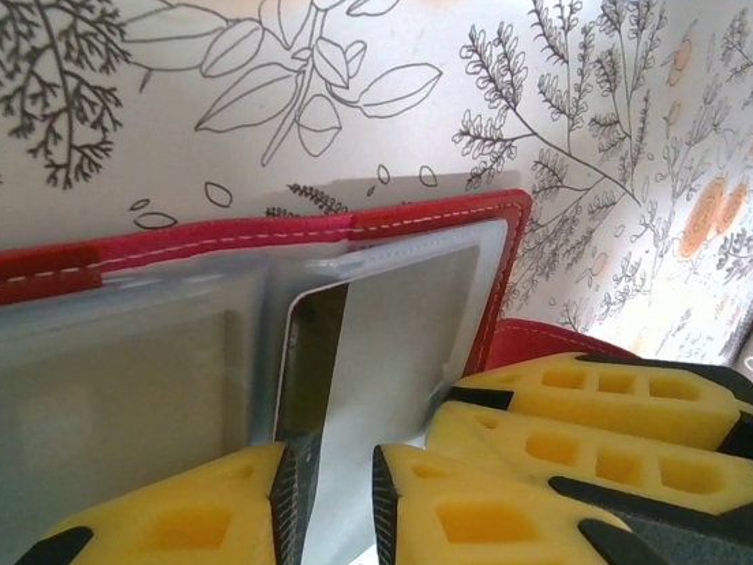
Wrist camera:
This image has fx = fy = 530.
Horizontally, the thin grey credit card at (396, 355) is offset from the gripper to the right.
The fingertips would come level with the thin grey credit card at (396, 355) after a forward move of two centimetres.
